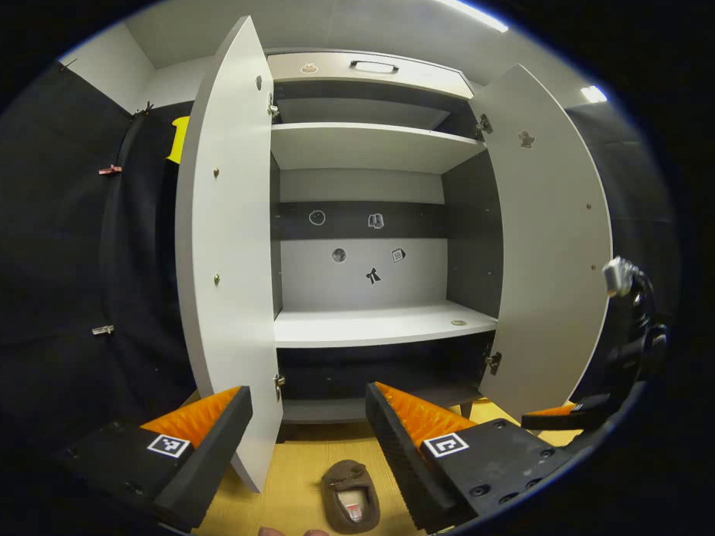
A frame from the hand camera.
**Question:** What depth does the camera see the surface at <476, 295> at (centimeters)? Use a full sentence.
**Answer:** Seen from the camera, the surface at <476, 295> lies at a depth of 57.7 cm.

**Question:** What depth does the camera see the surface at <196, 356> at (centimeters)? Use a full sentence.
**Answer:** Seen from the camera, the surface at <196, 356> lies at a depth of 14.0 cm.

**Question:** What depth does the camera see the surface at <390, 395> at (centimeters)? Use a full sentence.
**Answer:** Seen from the camera, the surface at <390, 395> lies at a depth of 12.5 cm.

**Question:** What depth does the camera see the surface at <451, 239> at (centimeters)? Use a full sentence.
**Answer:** Seen from the camera, the surface at <451, 239> lies at a depth of 71.6 cm.

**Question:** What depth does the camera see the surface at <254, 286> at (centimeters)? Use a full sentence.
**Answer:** Seen from the camera, the surface at <254, 286> lies at a depth of 29.0 cm.

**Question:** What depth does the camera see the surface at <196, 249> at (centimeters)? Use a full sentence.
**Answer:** Seen from the camera, the surface at <196, 249> lies at a depth of 14.2 cm.

